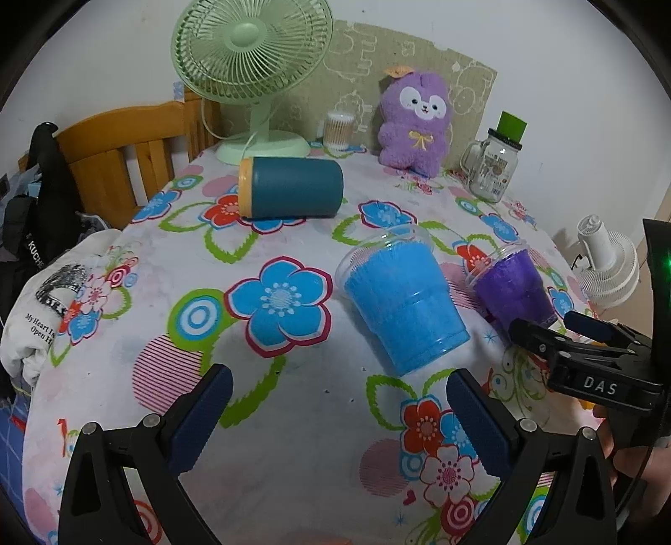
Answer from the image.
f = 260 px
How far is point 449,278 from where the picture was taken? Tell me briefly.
From the lens, point 449,278 is about 9.7 in away.
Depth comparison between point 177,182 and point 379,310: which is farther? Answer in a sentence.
In terms of distance to the camera, between point 177,182 and point 379,310 the larger belongs to point 177,182.
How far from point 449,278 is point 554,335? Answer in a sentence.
The segment joining point 554,335 and point 449,278 has a length of 5.4 in.
